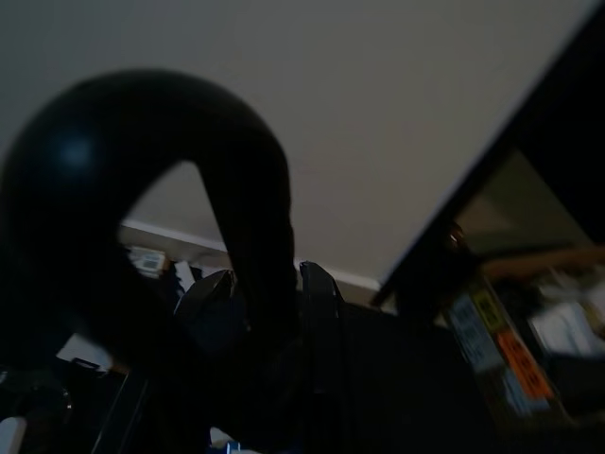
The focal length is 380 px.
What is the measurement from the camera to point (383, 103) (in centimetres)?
47.3

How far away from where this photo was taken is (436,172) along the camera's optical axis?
0.54 m

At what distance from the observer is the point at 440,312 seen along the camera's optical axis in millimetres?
788

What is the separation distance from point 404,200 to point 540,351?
36.0 cm

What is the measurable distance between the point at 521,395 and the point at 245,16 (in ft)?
2.28

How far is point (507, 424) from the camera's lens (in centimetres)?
66.2

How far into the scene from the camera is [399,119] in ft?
1.59

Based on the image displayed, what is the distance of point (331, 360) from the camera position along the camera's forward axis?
2.58 inches

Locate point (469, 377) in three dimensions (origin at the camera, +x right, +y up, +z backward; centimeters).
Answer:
(32.5, -29.9, -73.4)

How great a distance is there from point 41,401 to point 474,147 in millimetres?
710

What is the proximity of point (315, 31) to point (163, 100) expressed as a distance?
0.43 metres

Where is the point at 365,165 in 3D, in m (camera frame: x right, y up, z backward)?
(0.092, 0.083, -0.546)

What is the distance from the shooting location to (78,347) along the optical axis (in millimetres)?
609

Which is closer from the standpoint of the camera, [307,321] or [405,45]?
[307,321]

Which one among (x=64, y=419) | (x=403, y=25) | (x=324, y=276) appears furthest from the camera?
(x=64, y=419)

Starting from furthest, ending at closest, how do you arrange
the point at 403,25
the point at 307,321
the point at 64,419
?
the point at 64,419
the point at 403,25
the point at 307,321

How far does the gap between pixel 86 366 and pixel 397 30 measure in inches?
25.60

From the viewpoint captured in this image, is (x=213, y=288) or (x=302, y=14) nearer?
(x=213, y=288)

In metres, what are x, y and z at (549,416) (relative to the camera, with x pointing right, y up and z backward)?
(0.382, -0.297, -0.583)

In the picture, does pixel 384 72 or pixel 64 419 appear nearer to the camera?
pixel 384 72

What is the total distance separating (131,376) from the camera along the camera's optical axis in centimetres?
6.9

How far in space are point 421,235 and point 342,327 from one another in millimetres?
578

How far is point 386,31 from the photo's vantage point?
0.41m
